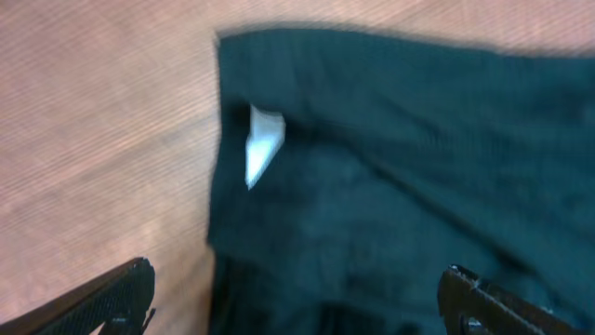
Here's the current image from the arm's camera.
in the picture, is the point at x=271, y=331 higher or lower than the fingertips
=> Lower.
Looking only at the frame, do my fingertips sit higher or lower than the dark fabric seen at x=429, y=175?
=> Lower.
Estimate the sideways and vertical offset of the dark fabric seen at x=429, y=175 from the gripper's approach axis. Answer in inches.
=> Right by 4.0 inches, down by 1.4 inches.
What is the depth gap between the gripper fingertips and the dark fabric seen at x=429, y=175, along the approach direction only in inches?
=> 5.4 inches.
